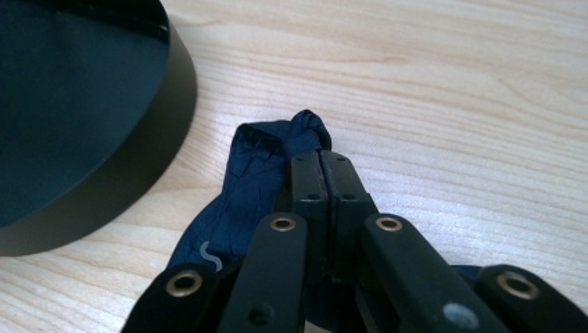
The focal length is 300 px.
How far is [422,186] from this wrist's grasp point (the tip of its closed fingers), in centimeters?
4.7

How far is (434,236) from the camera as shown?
116mm

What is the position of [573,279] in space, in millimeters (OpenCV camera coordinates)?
(98, 40, 105)

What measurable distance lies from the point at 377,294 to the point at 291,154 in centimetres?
6.0

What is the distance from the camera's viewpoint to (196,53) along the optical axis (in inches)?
6.89

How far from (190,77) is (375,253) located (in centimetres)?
12.9

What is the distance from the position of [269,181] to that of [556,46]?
159 mm

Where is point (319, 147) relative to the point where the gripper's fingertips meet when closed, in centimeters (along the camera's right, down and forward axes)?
(0.1, -1.4, 0.6)

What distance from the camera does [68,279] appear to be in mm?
124

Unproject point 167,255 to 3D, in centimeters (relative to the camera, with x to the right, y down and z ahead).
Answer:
(-5.2, 3.7, 12.4)

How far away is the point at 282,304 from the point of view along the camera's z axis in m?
0.05

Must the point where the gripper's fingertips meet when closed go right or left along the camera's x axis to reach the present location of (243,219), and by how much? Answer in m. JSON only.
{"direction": "left", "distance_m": 0.025}

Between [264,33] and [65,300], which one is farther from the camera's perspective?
[264,33]

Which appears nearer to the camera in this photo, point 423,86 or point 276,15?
point 423,86

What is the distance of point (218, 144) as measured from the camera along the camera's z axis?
14.5 centimetres

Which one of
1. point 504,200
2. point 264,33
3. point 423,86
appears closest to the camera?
point 504,200

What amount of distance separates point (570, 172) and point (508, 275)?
9.8cm

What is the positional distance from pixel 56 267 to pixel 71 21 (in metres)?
0.16

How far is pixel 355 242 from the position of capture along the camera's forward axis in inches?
3.15

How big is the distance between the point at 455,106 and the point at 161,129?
5.26 inches

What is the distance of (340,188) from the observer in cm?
8.4

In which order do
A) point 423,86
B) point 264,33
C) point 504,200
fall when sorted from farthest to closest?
point 264,33
point 423,86
point 504,200

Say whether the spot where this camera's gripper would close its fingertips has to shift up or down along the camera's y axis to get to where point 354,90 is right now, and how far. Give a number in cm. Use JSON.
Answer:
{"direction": "up", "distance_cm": 4.4}

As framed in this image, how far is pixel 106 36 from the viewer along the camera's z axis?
0.610 feet

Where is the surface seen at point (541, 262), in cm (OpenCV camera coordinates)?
(9.0, 3.5, 10.8)

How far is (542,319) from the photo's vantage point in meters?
0.05
